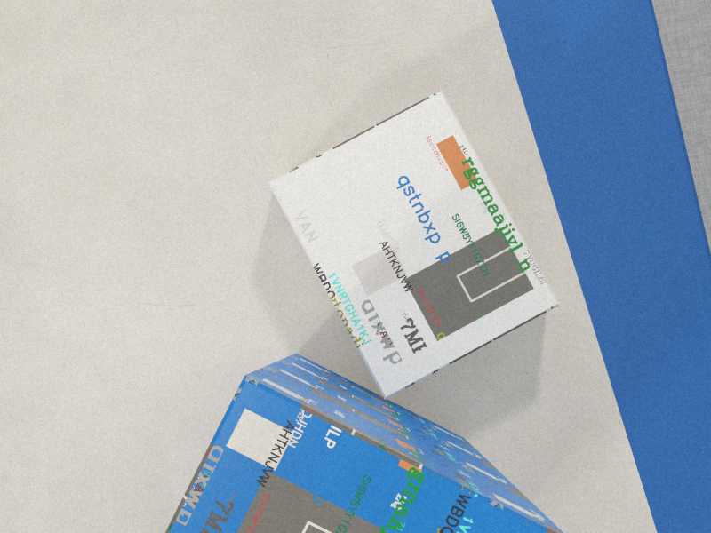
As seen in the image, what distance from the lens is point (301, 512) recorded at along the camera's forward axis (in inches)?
8.05

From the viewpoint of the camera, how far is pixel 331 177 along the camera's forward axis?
1.248 feet

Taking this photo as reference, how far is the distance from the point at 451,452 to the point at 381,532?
0.264 ft

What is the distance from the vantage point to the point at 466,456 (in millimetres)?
299

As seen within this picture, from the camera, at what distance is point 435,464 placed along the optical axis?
222 mm

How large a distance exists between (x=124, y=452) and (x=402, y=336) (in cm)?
11.5

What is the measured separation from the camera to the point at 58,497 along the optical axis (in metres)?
0.399

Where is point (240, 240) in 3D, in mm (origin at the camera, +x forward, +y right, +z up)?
(405, -44, 10)

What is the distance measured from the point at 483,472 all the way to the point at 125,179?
0.201 meters

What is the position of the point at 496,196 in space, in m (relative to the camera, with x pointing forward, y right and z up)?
(0.380, 0.050, 0.025)

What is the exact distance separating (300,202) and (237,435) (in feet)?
0.601

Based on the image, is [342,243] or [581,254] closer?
[342,243]

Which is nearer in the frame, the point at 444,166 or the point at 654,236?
the point at 444,166

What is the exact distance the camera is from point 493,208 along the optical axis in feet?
1.246

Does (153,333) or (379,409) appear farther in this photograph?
(153,333)

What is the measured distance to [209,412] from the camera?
0.401m

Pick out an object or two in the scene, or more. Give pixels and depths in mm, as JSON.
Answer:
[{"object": "box", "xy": [413, 244], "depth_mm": 379}]

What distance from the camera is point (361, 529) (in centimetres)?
20.4
